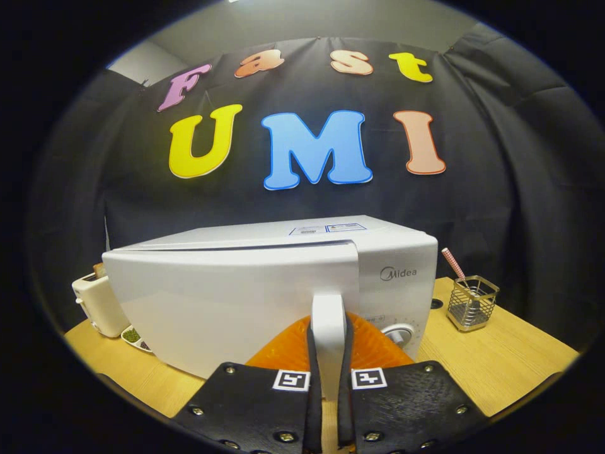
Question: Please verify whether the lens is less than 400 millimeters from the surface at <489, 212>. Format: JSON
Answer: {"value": false}

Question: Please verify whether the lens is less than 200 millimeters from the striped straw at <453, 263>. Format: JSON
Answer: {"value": false}

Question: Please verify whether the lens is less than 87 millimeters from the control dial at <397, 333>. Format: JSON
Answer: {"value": false}

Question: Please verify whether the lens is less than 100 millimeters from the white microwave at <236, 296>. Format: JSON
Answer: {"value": false}

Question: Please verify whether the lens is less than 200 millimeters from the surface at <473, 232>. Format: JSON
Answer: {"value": false}

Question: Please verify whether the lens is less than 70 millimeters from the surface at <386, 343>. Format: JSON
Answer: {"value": false}

